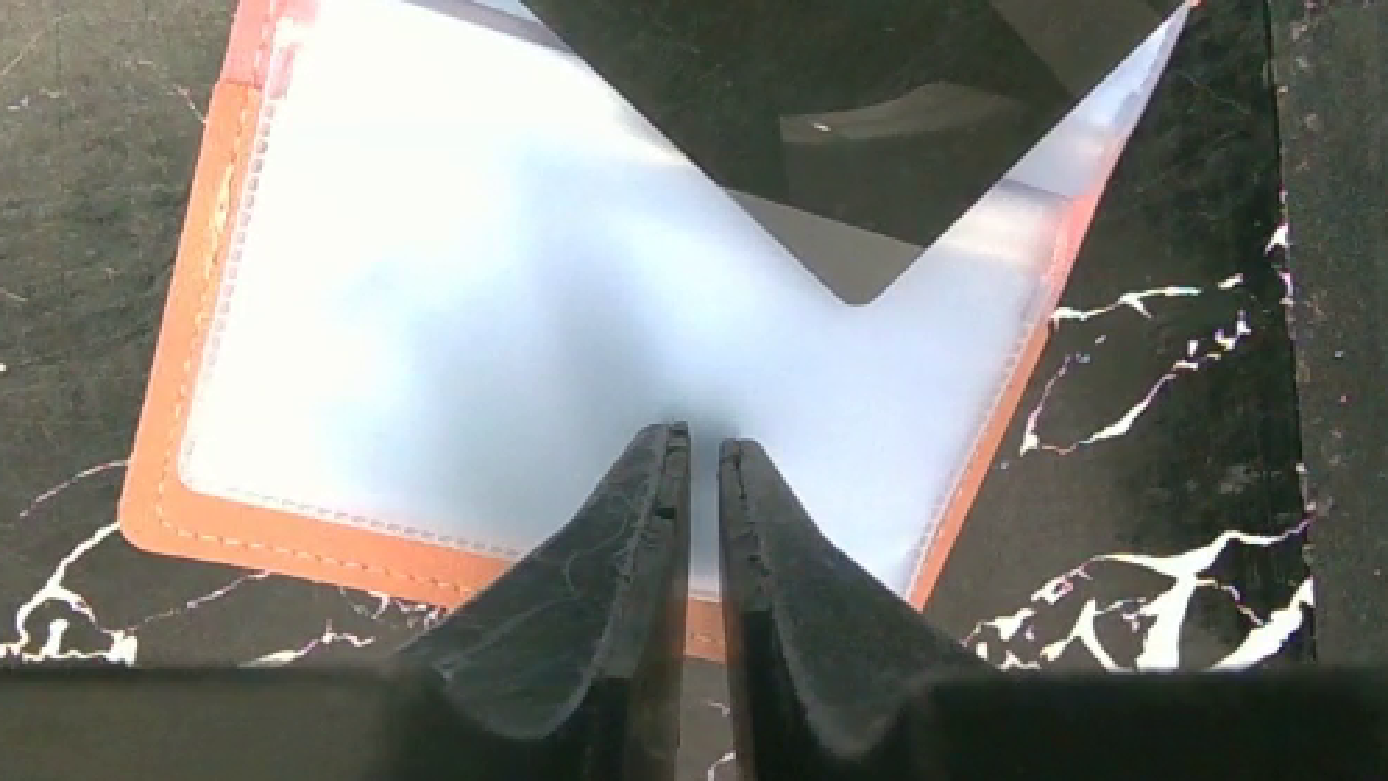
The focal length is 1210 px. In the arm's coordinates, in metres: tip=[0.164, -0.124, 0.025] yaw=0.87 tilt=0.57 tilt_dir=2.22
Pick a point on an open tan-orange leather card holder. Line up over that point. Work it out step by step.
Open tan-orange leather card holder: at (282, 336)
Going straight down, the gripper lands at: (687, 426)
Error right in the picture: about -0.049 m
Error up in the picture: about 0.016 m
Picture right, in the arm's axes = (cos(yaw), sin(yaw)) = (cos(0.87), sin(0.87)) = (0.645, 0.764)
Picture up, in the arm's axes = (-sin(yaw), cos(yaw)) = (-0.764, 0.645)
Move = error right * picture right + error up * picture up = -0.049 * (0.645, 0.764) + 0.016 * (-0.764, 0.645) = (-0.044, -0.027) m
New position = tip + move = (0.164, -0.124) + (-0.044, -0.027) = (0.120, -0.151) m
Length of the move = sqrt((-0.044)^2 + (-0.027)^2) = 0.052 m
Lined up to begin with (within 0.02 m)? 0.052 >= 0.02, so no
